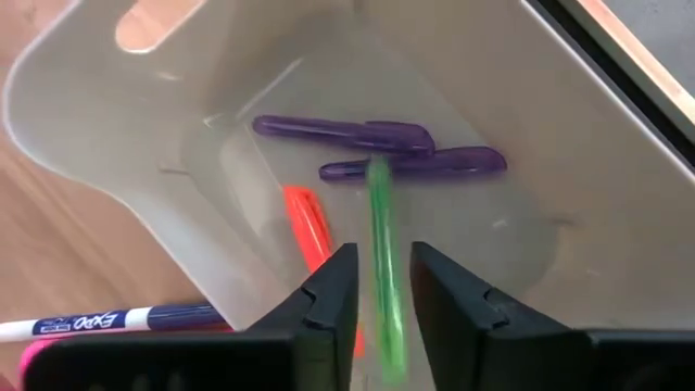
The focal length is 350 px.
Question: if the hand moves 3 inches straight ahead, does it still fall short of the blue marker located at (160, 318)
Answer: Nope.

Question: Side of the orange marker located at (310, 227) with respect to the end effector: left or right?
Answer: left

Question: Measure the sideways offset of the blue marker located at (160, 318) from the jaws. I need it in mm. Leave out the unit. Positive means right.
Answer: -106

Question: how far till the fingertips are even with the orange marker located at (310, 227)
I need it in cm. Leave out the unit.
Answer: 5.8

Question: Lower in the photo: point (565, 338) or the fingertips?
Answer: Point (565, 338).

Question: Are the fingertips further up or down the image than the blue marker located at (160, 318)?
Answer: Up.

